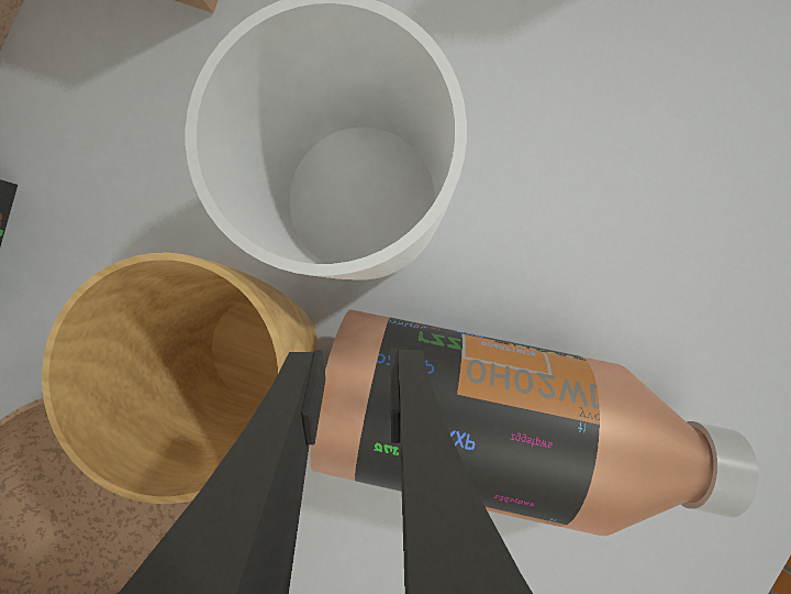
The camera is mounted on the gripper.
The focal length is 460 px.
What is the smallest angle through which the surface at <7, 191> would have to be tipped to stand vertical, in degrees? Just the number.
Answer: 0
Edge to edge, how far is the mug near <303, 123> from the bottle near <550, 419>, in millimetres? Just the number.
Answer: 11
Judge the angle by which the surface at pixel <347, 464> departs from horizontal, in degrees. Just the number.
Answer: 38
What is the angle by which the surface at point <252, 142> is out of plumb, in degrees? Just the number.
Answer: 2
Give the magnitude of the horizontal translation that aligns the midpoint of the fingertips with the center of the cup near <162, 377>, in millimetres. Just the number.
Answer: 55
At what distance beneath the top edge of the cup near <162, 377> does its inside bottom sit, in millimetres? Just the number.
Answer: 77
